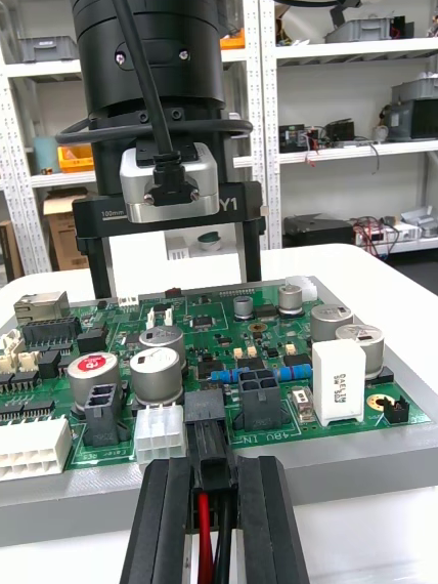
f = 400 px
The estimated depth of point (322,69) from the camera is 268 centimetres.
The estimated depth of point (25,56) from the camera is 203 centimetres.
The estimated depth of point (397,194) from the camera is 295 centimetres.
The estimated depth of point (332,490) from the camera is 12 centimetres.
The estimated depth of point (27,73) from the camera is 205 centimetres.
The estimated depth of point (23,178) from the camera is 227 centimetres.
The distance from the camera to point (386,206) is 297 centimetres.
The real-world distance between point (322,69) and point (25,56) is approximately 184 centimetres.
